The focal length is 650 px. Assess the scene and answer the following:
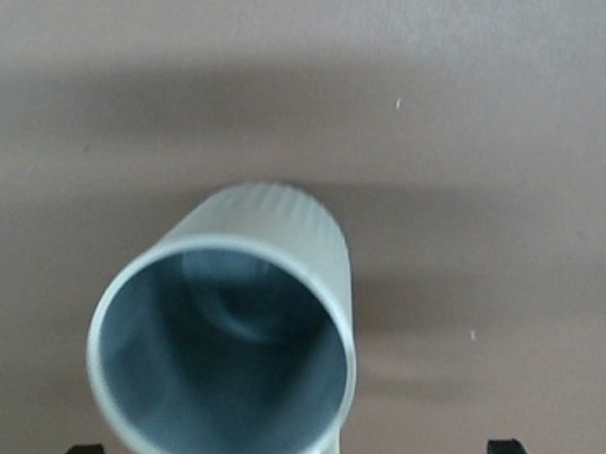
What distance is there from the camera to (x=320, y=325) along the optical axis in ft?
0.96

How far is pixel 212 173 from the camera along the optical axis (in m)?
0.29

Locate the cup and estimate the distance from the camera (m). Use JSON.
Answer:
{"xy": [232, 341], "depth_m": 0.293}

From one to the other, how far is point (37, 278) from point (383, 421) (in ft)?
0.58

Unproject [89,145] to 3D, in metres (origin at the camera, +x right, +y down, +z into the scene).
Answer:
(-0.093, -0.036, 0.286)

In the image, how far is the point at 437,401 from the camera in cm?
30.7

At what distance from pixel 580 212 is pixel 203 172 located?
0.17 meters

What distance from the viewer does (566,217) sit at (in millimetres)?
276

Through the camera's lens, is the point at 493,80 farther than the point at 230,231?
Yes

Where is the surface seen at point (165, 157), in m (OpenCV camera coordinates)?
(-0.060, -0.031, 0.285)

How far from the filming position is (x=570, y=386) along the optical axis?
29.9 centimetres

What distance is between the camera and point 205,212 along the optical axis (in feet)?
0.81

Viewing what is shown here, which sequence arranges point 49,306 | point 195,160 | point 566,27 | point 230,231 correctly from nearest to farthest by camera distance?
point 230,231 < point 566,27 < point 195,160 < point 49,306

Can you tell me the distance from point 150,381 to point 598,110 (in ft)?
0.69

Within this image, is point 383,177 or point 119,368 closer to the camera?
point 119,368

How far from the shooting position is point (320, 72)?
26.9 cm

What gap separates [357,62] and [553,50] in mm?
81

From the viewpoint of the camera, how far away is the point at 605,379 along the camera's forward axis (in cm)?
29.6
